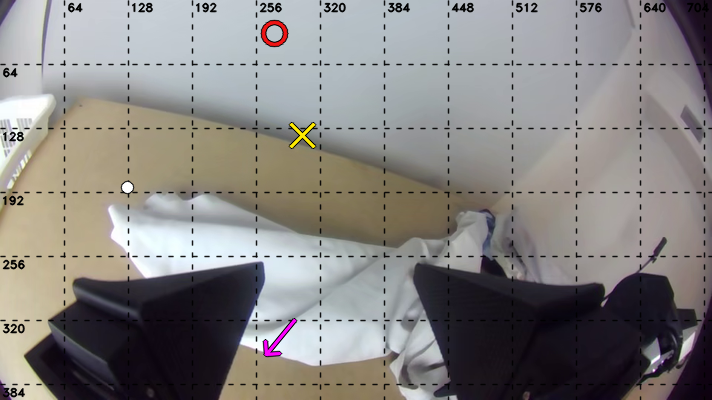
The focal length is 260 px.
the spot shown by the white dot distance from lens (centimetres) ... 23.9
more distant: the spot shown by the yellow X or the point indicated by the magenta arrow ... spot shown by the yellow X
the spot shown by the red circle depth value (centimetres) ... 43.3
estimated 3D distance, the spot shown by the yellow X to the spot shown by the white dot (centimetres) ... 46.7
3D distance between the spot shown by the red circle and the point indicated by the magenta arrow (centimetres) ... 55.1
